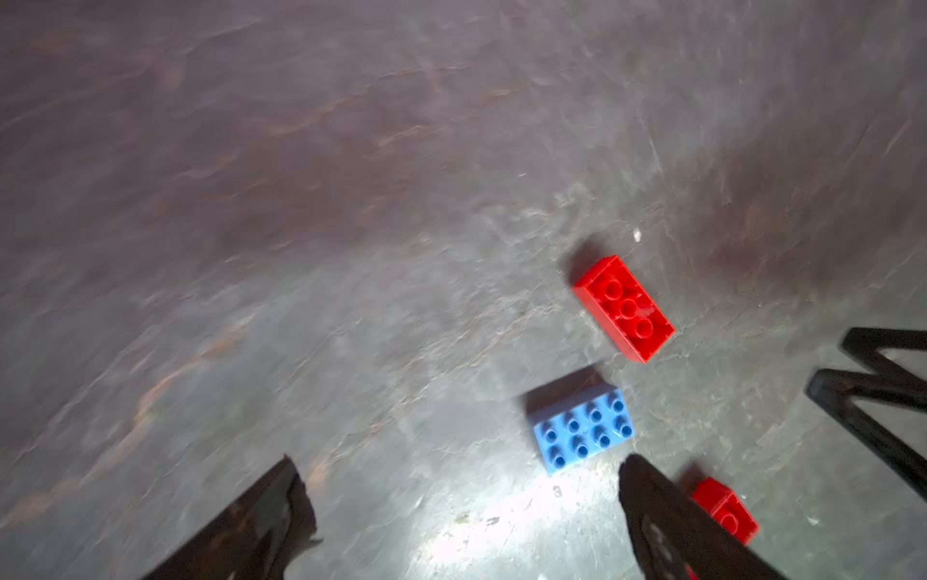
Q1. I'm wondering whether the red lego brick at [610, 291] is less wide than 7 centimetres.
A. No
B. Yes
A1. B

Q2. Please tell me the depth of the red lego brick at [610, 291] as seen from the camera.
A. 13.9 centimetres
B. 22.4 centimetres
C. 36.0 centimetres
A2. B

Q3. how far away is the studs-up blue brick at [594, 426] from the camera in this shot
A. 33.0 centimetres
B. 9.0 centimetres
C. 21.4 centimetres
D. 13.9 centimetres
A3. C

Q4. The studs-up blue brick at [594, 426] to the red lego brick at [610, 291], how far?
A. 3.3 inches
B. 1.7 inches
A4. A

